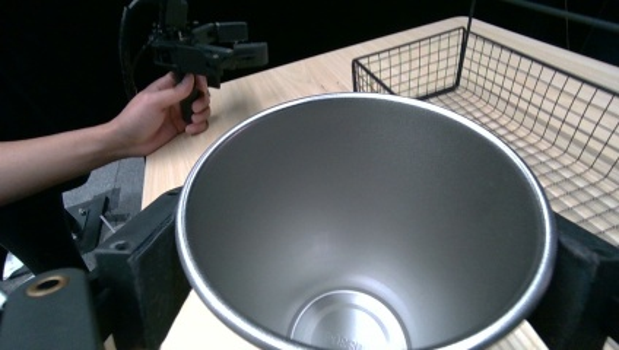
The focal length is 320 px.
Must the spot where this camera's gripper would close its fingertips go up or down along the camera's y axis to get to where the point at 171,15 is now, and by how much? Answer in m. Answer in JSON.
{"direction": "up", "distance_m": 0.177}

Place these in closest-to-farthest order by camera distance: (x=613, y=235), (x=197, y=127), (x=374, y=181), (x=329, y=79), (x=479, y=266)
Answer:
(x=479, y=266), (x=374, y=181), (x=613, y=235), (x=197, y=127), (x=329, y=79)

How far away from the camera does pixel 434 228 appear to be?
9.7 cm

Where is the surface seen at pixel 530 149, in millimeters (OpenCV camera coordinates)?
(223, -26, 317)

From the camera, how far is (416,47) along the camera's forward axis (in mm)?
535

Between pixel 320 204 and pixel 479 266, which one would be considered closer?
pixel 479 266

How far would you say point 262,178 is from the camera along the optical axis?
0.097 meters

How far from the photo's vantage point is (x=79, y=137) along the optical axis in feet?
1.225

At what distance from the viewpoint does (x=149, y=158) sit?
0.407 meters

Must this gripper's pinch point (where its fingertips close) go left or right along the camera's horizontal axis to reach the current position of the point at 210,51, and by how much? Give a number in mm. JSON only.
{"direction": "left", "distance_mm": 115}

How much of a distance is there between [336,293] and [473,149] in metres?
0.075

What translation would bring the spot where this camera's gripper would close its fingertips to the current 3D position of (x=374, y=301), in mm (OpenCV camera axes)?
(16, 41, 7)

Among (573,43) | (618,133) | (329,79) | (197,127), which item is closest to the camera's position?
(618,133)

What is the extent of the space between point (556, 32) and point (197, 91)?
1.593m

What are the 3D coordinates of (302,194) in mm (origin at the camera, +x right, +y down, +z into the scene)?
(-2, 7, 109)

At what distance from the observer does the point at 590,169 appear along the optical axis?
0.286 meters

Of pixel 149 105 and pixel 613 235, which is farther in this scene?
pixel 149 105

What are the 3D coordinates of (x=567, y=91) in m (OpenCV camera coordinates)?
(0.312, -0.101, 0.381)

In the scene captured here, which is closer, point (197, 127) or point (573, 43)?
point (197, 127)

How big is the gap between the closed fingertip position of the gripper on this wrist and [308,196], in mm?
9

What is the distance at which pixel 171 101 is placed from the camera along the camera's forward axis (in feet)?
1.239

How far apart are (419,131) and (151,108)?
14.03 inches

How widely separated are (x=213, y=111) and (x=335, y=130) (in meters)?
0.411

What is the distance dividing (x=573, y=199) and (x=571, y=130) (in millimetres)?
109

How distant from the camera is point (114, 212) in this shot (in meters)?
1.342

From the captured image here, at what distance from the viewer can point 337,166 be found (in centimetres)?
10.7
